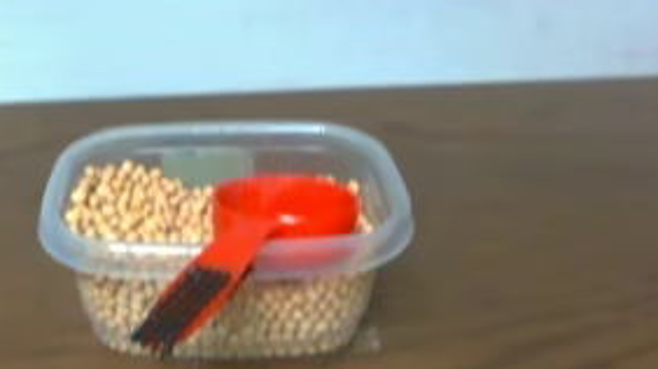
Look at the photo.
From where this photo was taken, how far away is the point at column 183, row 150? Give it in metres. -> Depth: 0.382 metres.
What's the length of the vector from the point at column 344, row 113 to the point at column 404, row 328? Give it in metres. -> Just about 0.249 metres.
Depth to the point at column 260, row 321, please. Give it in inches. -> It's about 12.7 inches away.
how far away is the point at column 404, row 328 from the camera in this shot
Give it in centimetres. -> The point at column 404, row 328 sits about 37.4 centimetres away.
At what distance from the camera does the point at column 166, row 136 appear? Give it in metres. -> It's about 0.379 metres away.
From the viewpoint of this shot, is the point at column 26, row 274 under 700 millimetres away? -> yes
